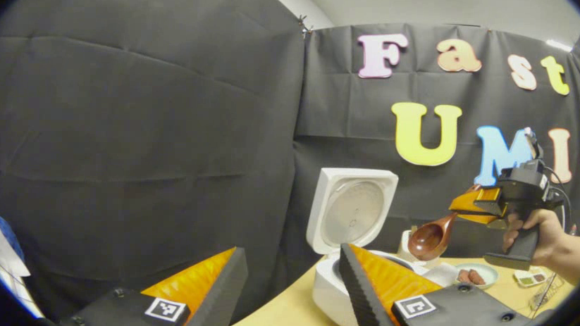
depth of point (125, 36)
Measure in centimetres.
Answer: 42.6
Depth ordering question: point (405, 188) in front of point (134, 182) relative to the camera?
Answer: no
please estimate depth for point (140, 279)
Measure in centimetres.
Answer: 55.3
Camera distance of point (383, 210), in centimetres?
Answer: 63.8
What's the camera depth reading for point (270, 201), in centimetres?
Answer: 115.9
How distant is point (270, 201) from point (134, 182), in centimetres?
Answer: 71.8
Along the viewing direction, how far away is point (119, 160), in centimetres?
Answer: 51.0
